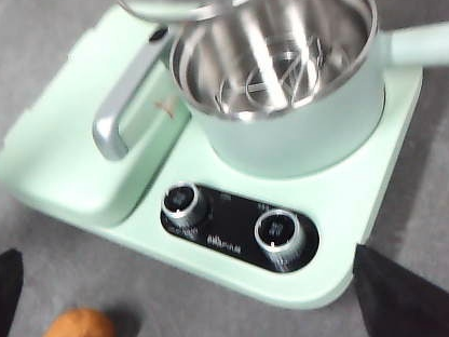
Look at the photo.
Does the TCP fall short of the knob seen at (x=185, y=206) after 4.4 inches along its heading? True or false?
true

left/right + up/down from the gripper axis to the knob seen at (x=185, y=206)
0.1 inches left / 4.4 inches down

